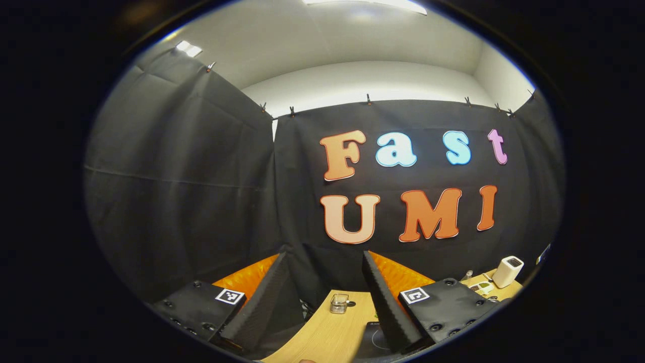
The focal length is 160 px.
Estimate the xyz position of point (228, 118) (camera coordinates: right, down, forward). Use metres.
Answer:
(-0.472, -0.366, 0.644)

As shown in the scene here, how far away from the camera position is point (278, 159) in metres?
1.07

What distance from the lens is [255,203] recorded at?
83.6 cm

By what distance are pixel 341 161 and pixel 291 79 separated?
288.9cm

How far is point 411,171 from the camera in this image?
746 millimetres

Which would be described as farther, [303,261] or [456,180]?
[303,261]

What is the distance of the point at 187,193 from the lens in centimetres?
42.1

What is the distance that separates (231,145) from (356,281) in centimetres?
111.8

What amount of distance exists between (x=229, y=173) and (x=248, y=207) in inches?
9.15

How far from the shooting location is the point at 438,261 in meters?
0.64

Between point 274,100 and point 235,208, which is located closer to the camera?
point 235,208

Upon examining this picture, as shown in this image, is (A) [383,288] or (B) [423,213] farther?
(B) [423,213]

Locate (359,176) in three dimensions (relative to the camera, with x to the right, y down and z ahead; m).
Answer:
(0.200, -0.042, 0.869)

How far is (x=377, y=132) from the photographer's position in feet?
2.84

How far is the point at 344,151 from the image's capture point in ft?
3.03

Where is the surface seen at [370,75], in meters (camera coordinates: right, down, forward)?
(0.787, -2.036, 2.028)

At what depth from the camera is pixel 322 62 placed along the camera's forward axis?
2366mm

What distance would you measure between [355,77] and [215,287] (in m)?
3.00

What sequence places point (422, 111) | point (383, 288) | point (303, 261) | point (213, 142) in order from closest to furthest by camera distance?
point (383, 288) → point (213, 142) → point (422, 111) → point (303, 261)

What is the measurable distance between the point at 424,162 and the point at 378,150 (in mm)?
272

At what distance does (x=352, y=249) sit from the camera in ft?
2.74

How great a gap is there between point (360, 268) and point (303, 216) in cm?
51.4

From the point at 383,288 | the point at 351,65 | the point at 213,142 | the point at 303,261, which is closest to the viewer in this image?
the point at 383,288
